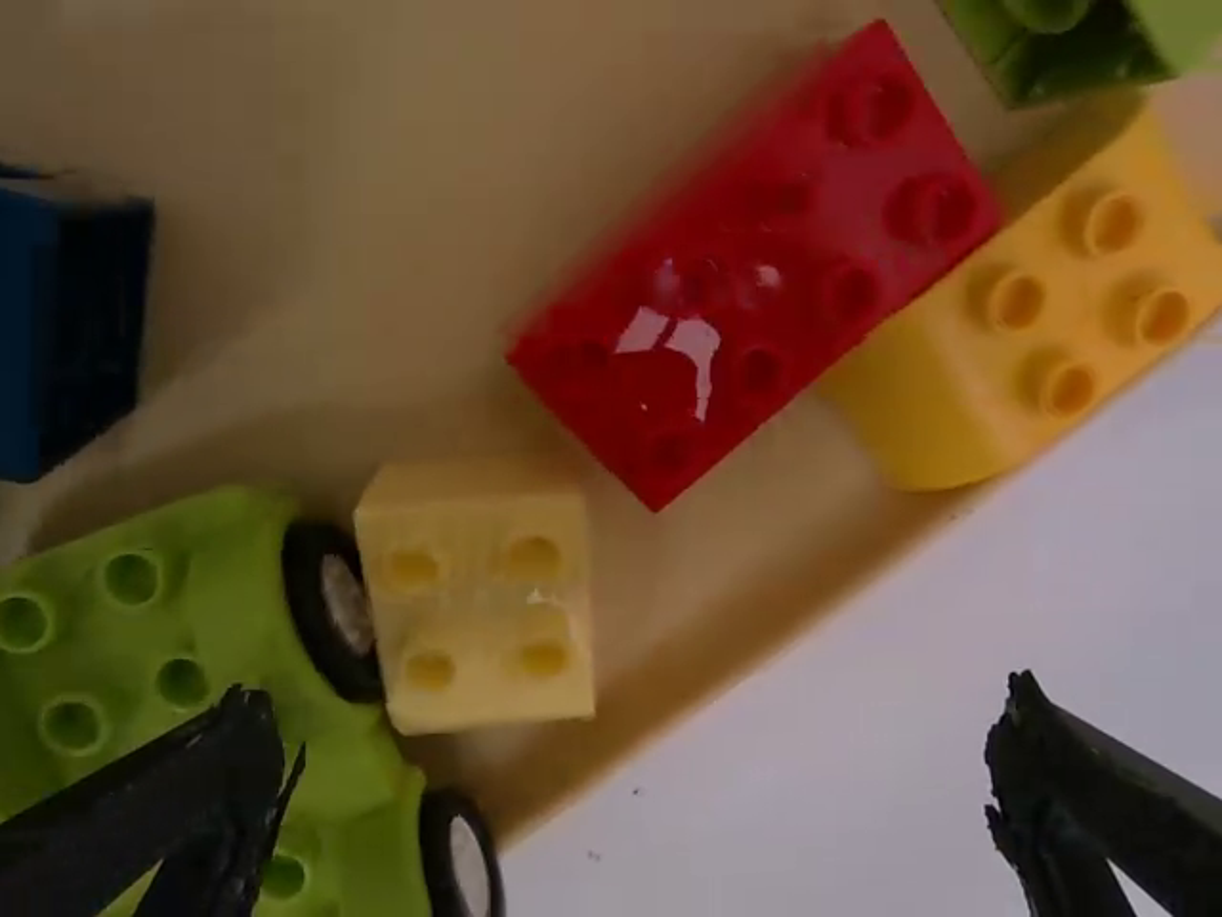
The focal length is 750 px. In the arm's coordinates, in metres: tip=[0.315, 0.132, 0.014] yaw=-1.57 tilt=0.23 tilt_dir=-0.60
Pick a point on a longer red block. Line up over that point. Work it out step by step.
Longer red block: pixel (755, 268)
Going straight down, the gripper lands at: (600, 594)
Error right in the picture ≈ 0.019 m
Error up in the picture ≈ 0.057 m
Picture right, in the arm's axes = (cos(yaw), sin(yaw)) = (cos(-1.57), sin(-1.57)) = (0.001, -1.000)
Picture up, in the arm's axes = (-sin(yaw), cos(yaw)) = (1.000, 0.001)
Move = error right · picture right + error up · picture up = 0.019 · (0.001, -1.000) + 0.057 · (1.000, 0.001) = (0.057, -0.019) m
New position = tip + move = (0.315, 0.132) + (0.057, -0.019) = (0.372, 0.113) m
Distance to move = √(0.057² + (-0.019)²) = 0.060 m
Lined up to begin with (within 0.02 m)? 0.060 ≥ 0.02, so no
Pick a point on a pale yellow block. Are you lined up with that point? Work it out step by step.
Pale yellow block: pixel (478, 597)
Going straight down, the gripper lands at: (600, 594)
Error right in the picture ≈ -0.020 m
Error up in the picture ≈ 0.011 m
Picture right, in the arm's axes = (cos(yaw), sin(yaw)) = (cos(-1.57), sin(-1.57)) = (0.001, -1.000)
Picture up, in the arm's axes = (-sin(yaw), cos(yaw)) = (1.000, 0.001)
Move = error right · picture right + error up · picture up = -0.020 · (0.001, -1.000) + 0.011 · (1.000, 0.001) = (0.011, 0.020) m
New position = tip + move = (0.315, 0.132) + (0.011, 0.020) = (0.326, 0.152) m
Distance to move = √(0.011² + 0.020²) = 0.023 m
Lined up (within 0.02 m)? 0.023 ≥ 0.02, so no
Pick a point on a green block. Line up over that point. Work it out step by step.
Green block: pixel (1068, 41)
Going straight down, the gripper lands at: (600, 594)
Error right in the picture ≈ 0.066 m
Error up in the picture ≈ 0.088 m
Picture right, in the arm's axes = (cos(yaw), sin(yaw)) = (cos(-1.57), sin(-1.57)) = (0.001, -1.000)
Picture up, in the arm's axes = (-sin(yaw), cos(yaw)) = (1.000, 0.001)
Move = error right · picture right + error up · picture up = 0.066 · (0.001, -1.000) + 0.088 · (1.000, 0.001) = (0.088, -0.066) m
New position = tip + move = (0.315, 0.132) + (0.088, -0.066) = (0.403, 0.066) m
Distance to move = √(0.088² + (-0.066)²) = 0.110 m
Lined up to begin with (within 0.02 m)? 0.110 ≥ 0.02, so no
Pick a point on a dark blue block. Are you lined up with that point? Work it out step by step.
Dark blue block: pixel (75, 316)
Going straight down, the gripper lands at: (600, 594)
Error right in the picture ≈ -0.066 m
Error up in the picture ≈ 0.053 m
Picture right, in the arm's axes = (cos(yaw), sin(yaw)) = (cos(-1.57), sin(-1.57)) = (0.001, -1.000)
Picture up, in the arm's axes = (-sin(yaw), cos(yaw)) = (1.000, 0.001)
Move = error right · picture right + error up · picture up = -0.066 · (0.001, -1.000) + 0.053 · (1.000, 0.001) = (0.053, 0.066) m
New position = tip + move = (0.315, 0.132) + (0.053, 0.066) = (0.368, 0.198) m
Distance to move = √(0.053² + 0.066²) = 0.085 m
Lined up (within 0.02 m)? 0.085 ≥ 0.02, so no
